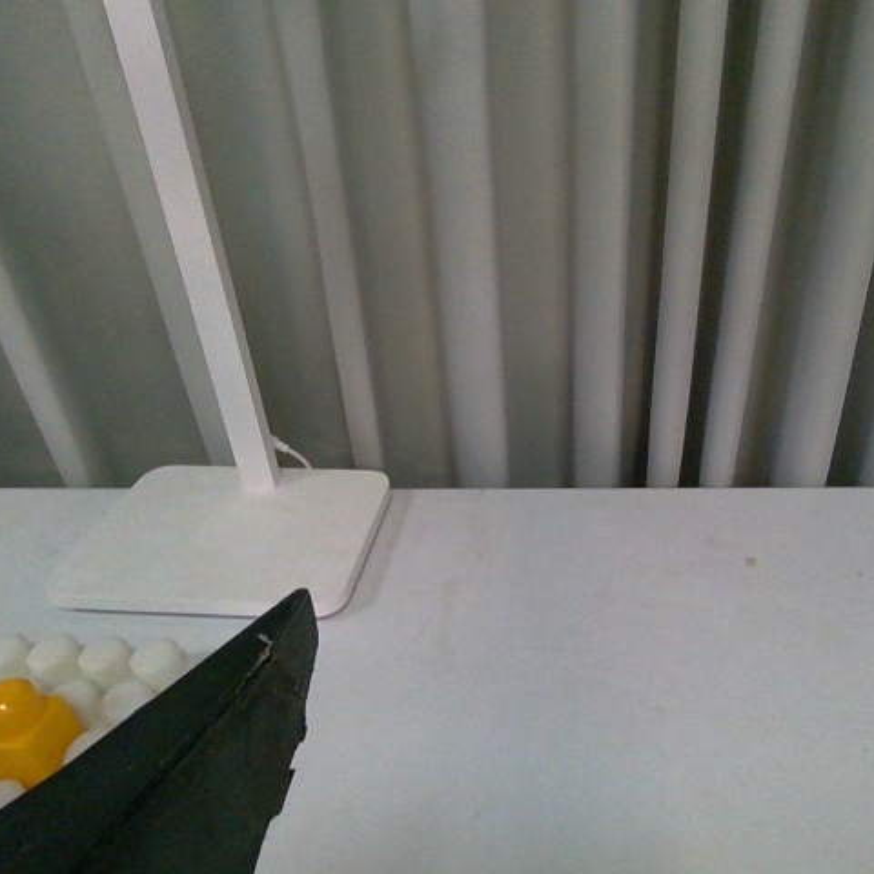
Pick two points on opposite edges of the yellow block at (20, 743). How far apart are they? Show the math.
Actual span ≈ 4.8 cm
Edge pixels: (20, 678), (20, 780)
Span in the image = 780 - 678 = 102 px
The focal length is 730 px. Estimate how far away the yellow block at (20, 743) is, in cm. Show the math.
Depth = focal length × actual span / span in the image = 730 × 4.8 / 102 = 34.4 cm
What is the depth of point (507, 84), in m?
0.506
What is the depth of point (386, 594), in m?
0.499
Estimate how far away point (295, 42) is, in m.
0.477
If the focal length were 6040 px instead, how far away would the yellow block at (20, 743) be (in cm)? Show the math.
Depth = focal length × actual span / span in the image = 6040 × 4.8 / 102 = 284.2 cm
